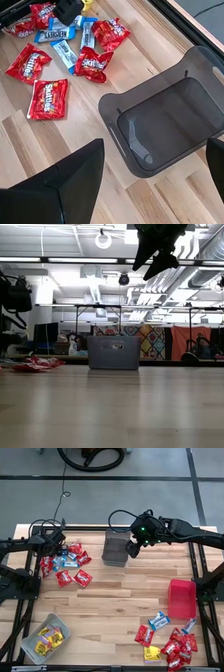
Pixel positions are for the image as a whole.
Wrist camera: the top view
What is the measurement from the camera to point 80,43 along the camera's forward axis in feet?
1.488

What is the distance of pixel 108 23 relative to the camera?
43.2 centimetres

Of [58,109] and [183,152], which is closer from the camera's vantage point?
[183,152]

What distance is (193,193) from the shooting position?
0.309 meters

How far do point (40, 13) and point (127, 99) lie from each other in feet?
1.050

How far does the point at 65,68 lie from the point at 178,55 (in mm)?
238

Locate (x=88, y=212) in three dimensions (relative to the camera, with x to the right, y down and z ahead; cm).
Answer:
(-0.9, 4.1, 8.5)

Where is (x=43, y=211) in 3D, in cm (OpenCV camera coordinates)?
(-1.7, 2.6, 5.4)

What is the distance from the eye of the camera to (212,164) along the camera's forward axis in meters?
0.092

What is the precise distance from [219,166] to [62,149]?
332 mm

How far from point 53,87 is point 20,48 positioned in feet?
0.475

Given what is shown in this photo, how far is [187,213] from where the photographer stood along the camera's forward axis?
0.992ft

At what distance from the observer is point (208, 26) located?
1366mm

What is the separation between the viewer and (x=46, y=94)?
420 mm

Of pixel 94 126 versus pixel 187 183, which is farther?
pixel 94 126

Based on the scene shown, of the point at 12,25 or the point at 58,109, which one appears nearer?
the point at 58,109

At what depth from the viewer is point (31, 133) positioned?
40.8 centimetres
